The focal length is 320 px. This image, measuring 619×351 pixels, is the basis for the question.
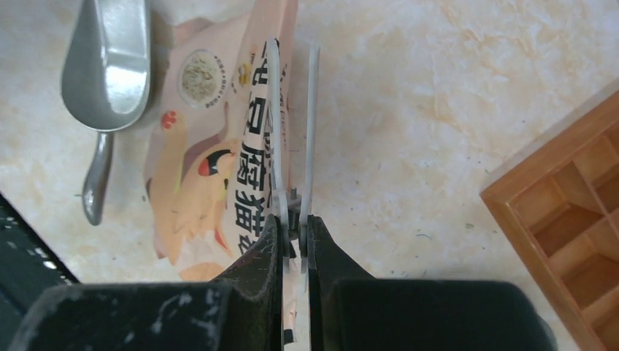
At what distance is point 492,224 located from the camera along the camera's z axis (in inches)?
15.47

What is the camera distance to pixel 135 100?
329 millimetres

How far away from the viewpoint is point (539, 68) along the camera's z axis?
37.0 cm

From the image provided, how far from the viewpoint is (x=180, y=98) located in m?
0.290

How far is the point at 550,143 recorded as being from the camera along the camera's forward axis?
0.378m

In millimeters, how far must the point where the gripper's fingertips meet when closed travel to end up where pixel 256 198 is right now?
56

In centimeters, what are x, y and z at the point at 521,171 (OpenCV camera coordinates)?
(24.9, -0.7, 36.8)

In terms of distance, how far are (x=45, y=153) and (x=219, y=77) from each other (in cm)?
22.4

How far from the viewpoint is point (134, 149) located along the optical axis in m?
0.344

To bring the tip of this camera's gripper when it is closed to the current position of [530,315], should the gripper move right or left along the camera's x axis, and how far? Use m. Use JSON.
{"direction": "right", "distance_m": 0.027}

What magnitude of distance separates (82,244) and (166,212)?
0.164 meters

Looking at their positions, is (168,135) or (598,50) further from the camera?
(598,50)

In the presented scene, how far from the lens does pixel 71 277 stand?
1.174ft

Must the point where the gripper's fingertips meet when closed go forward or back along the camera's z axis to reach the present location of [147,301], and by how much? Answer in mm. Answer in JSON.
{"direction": "back", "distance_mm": 117}

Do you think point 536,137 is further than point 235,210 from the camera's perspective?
Yes

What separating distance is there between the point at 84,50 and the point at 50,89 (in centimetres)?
6.8

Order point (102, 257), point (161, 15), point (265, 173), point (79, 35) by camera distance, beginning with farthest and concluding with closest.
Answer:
point (102, 257) > point (161, 15) > point (79, 35) > point (265, 173)

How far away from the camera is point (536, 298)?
16.28 inches

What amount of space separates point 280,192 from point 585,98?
43.9 cm

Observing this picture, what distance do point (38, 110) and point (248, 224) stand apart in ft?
0.968

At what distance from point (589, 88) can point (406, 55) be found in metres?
0.233

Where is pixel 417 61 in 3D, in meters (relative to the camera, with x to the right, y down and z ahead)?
(0.123, -0.132, 0.357)

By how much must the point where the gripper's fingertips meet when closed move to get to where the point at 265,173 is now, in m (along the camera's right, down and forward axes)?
(-0.023, -0.023, 0.045)

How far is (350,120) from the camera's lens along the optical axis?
0.360 meters

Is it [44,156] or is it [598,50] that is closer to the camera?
[44,156]

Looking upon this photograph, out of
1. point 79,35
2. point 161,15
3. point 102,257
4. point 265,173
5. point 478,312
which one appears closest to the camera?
point 478,312

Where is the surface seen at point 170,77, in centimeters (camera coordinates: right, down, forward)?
(-13.1, -9.5, 29.6)
